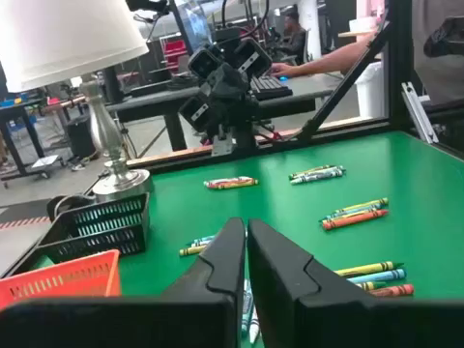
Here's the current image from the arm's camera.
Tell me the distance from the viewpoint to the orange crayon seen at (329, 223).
42.3 cm
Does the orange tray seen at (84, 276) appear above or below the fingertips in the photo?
Below
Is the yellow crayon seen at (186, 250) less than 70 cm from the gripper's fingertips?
Yes
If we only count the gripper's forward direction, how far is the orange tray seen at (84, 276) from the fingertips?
21.3 cm
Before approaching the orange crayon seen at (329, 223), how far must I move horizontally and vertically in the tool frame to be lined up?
Right 14.0 cm, down 14.9 cm
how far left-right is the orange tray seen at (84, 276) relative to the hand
Left 17.0 cm
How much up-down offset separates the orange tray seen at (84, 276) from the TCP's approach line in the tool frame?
Down 18.5 cm
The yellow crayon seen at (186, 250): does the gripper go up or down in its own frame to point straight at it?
Down
